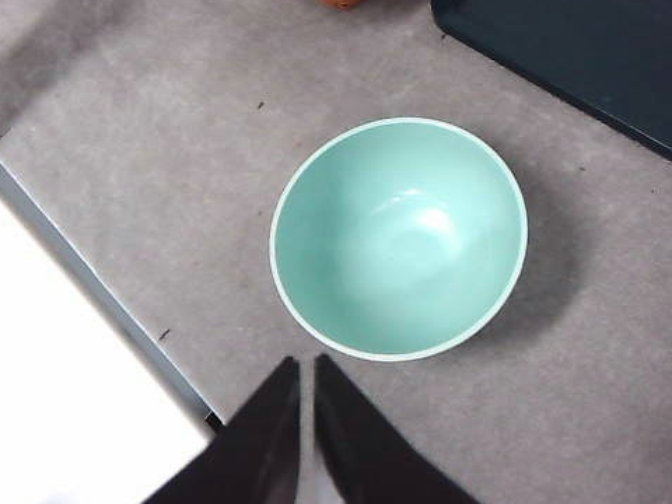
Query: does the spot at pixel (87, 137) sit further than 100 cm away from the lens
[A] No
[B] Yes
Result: A
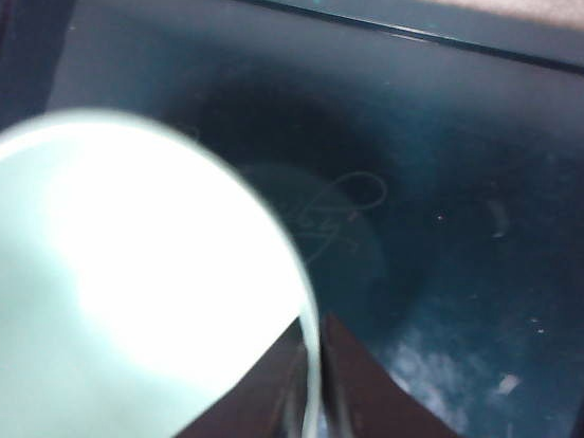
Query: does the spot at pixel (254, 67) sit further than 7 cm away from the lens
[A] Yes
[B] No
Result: A
